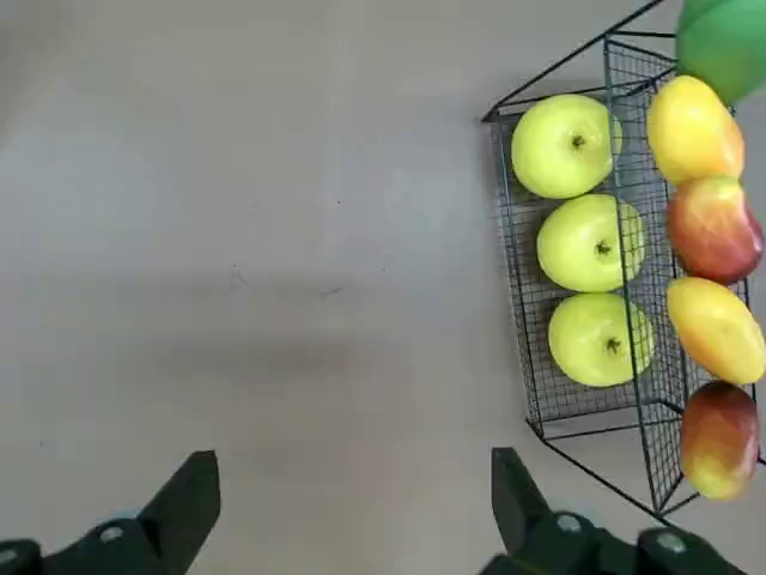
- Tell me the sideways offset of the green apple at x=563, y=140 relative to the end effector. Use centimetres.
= right by 19
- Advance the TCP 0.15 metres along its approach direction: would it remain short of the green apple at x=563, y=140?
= yes
